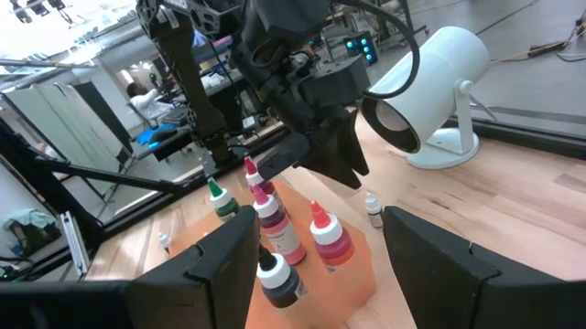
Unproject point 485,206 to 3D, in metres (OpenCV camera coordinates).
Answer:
(0.219, 0.045, 0.337)

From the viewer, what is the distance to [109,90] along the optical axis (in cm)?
447.8

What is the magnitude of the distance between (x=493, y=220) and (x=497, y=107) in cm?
227.8

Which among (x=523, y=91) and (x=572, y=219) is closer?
(x=572, y=219)

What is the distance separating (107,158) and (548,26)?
18.589ft

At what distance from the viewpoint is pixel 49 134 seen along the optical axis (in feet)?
12.750

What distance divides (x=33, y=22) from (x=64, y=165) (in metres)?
4.886

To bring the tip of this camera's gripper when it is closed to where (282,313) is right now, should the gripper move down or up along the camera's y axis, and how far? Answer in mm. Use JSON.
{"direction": "down", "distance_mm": 107}

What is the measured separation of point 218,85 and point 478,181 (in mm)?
1109

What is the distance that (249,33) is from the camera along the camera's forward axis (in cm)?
26.9

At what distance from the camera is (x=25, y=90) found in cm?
375.0

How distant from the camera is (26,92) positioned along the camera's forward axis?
3.757 m

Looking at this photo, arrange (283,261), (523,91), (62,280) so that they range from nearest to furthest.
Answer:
1. (283,261)
2. (62,280)
3. (523,91)

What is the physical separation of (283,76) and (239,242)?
0.260m

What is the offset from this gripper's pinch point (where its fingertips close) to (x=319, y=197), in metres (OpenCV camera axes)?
(0.031, 0.032, 0.389)

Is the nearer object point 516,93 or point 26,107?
point 516,93

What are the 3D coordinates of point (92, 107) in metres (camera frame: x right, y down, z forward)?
(-2.994, -0.897, 4.372)

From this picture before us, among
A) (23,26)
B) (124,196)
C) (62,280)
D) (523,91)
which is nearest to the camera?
(62,280)

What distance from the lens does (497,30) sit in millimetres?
3334

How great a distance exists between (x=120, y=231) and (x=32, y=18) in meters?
4.959

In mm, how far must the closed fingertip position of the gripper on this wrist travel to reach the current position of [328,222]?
165

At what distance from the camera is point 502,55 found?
8.980ft

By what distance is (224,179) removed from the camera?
740 millimetres

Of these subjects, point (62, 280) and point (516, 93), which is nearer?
point (62, 280)

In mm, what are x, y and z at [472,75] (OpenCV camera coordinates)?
(227, -118, 375)

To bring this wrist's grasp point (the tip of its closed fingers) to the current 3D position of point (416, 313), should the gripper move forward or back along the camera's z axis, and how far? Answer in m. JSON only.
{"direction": "back", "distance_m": 0.025}

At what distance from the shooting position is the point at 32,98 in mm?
3801
